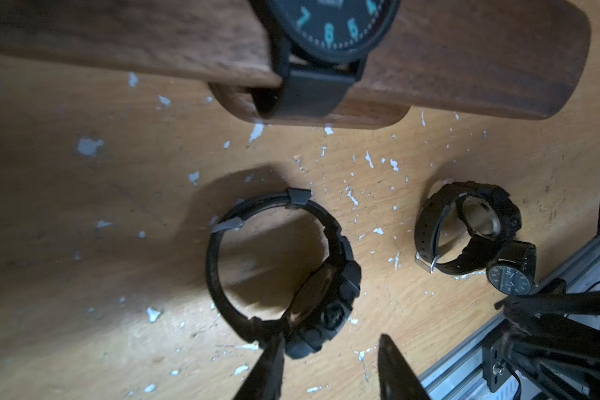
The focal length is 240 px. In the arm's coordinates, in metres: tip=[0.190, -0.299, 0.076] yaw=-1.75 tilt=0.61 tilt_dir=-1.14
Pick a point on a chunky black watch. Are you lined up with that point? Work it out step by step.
Chunky black watch: pixel (284, 276)
Where the gripper would land if it went straight down: (275, 284)
Gap right in the picture ~ 0.005 m
Gap up in the picture ~ 0.004 m
Picture right, in the arm's axes = (cos(yaw), sin(yaw)) = (cos(-1.75), sin(-1.75)) = (-0.178, -0.984)
Picture up, in the arm's axes = (-sin(yaw), cos(yaw)) = (0.984, -0.178)
Move = gap right * picture right + gap up * picture up = 0.005 * (-0.178, -0.984) + 0.004 * (0.984, -0.178) = (0.003, -0.006) m
New position = tip + move = (0.190, -0.299) + (0.003, -0.006) = (0.193, -0.305) m
Distance to move = sqrt(0.003**2 + (-0.006)**2) = 0.007 m
Lined up (within 0.02 m)? 0.007 < 0.02, so yes
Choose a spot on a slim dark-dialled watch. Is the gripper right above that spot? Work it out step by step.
Slim dark-dialled watch: pixel (511, 278)
Where the gripper would land if it went straight down: (275, 284)
Gap right in the picture ~ 0.246 m
Gap up in the picture ~ -0.035 m (as if seen from straight overhead; perspective puts the point's pixel above the landing spot)
Picture right, in the arm's axes = (cos(yaw), sin(yaw)) = (cos(-1.75), sin(-1.75)) = (-0.178, -0.984)
Picture up, in the arm's axes = (-sin(yaw), cos(yaw)) = (0.984, -0.178)
Move = gap right * picture right + gap up * picture up = 0.246 * (-0.178, -0.984) + (-0.035) * (0.984, -0.178) = (-0.078, -0.236) m
New position = tip + move = (0.190, -0.299) + (-0.078, -0.236) = (0.112, -0.535) m
Distance to move = sqrt((-0.078)**2 + (-0.236)**2) = 0.249 m
Lined up (within 0.02 m)? 0.249 >= 0.02, so no
